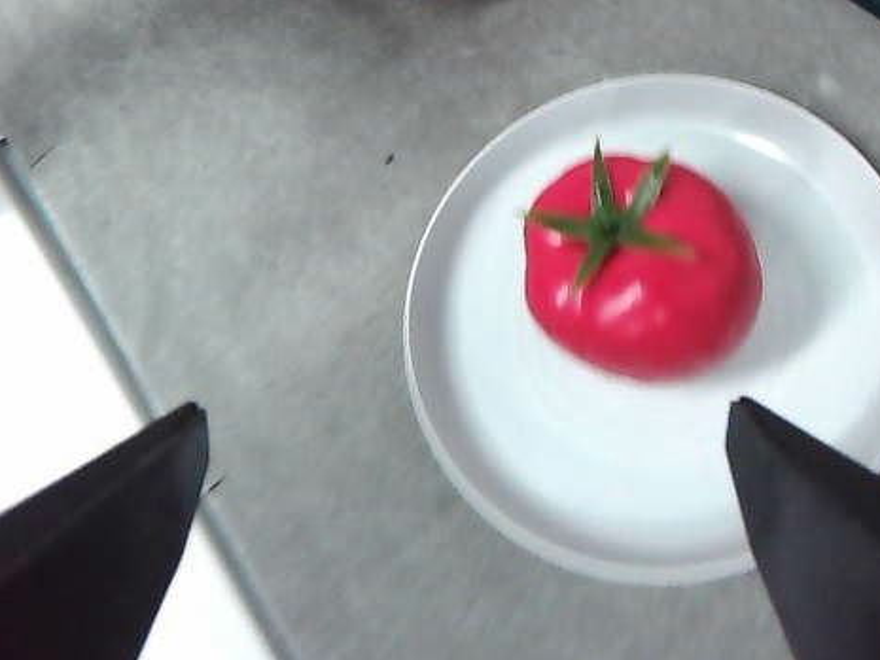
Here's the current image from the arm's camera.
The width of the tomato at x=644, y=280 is 8.1cm.
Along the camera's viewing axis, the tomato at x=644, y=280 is 26.6cm out.
